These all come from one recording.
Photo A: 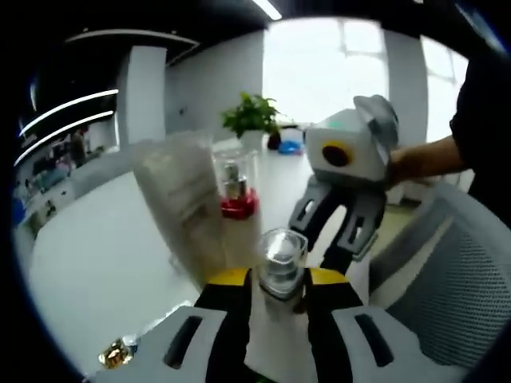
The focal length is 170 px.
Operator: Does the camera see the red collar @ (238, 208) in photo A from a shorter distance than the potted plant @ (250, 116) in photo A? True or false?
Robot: True.
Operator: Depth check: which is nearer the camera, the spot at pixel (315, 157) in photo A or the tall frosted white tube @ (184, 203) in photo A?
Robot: The tall frosted white tube @ (184, 203) in photo A is the nearer one.
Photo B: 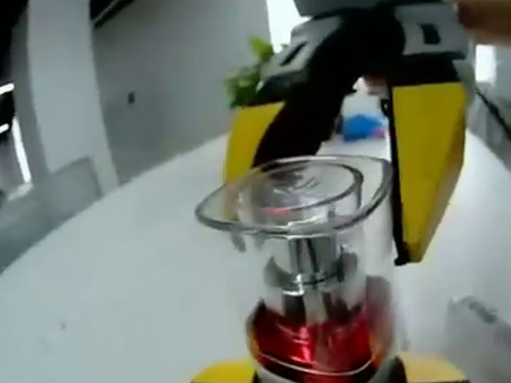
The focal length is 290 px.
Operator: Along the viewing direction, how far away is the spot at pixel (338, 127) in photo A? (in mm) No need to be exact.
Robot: Close to 114 mm.
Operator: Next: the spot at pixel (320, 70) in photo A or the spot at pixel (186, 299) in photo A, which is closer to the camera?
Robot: The spot at pixel (186, 299) in photo A is closer.
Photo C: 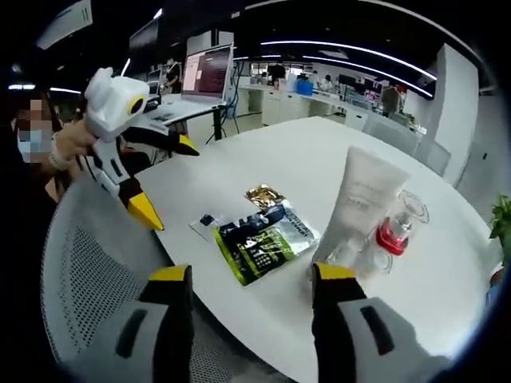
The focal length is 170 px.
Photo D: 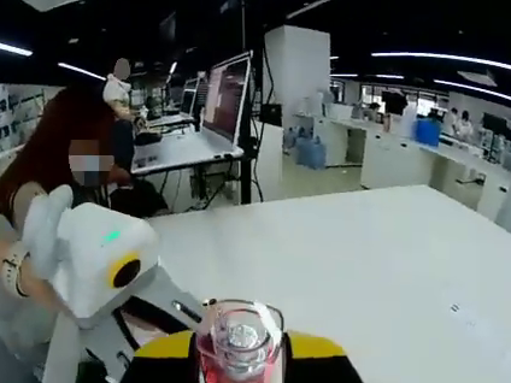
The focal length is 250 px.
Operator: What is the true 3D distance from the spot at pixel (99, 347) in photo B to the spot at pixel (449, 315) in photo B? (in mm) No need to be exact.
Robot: 342 mm or so.
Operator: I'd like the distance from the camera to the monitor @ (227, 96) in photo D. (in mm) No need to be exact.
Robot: 642 mm.
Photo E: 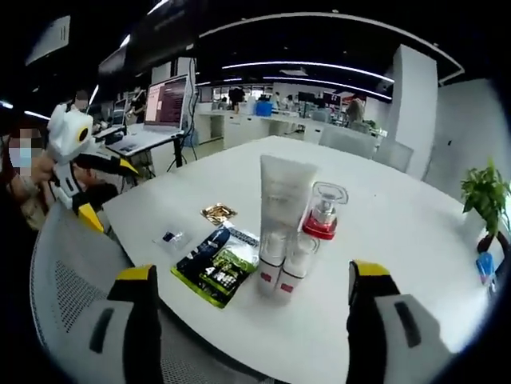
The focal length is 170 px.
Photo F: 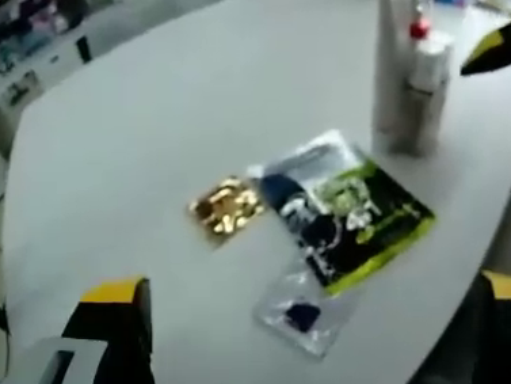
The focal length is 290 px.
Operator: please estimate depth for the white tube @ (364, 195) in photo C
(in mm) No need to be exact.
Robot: Its depth is about 124 mm.
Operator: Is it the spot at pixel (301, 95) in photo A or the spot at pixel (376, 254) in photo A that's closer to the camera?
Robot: The spot at pixel (376, 254) in photo A, by the look of it.
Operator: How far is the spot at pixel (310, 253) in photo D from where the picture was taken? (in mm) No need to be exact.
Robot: Around 443 mm.
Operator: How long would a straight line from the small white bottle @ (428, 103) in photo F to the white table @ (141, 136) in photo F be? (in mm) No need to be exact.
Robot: I get 383 mm.
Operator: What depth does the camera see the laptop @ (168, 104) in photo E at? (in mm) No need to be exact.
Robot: I'd say 572 mm.
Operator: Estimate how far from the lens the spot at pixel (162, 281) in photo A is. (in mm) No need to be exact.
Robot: The camera is 186 mm from the spot at pixel (162, 281) in photo A.
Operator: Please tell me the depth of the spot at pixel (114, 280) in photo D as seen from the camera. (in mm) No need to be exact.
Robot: Roughly 128 mm from the viewpoint.
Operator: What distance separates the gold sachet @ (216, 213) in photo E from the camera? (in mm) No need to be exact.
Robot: Looks like 383 mm.
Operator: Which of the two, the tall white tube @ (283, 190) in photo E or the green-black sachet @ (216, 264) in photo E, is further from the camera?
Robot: the green-black sachet
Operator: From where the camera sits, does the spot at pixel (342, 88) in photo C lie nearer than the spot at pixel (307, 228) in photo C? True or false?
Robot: False.
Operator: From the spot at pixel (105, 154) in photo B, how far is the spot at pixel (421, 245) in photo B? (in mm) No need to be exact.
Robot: Close to 2886 mm.
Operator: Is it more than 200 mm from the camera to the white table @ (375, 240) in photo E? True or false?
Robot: True.
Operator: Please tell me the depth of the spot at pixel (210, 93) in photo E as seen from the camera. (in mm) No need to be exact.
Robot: Roughly 4771 mm from the viewpoint.
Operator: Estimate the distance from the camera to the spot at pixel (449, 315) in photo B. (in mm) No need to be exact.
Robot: That's 174 mm.
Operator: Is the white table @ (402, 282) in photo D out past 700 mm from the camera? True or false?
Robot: False.
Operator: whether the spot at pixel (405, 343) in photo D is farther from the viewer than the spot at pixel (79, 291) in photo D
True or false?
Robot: True.
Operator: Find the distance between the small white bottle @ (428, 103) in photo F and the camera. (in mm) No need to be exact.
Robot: Estimated at 215 mm.
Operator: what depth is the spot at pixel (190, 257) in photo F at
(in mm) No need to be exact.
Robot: Looks like 256 mm.
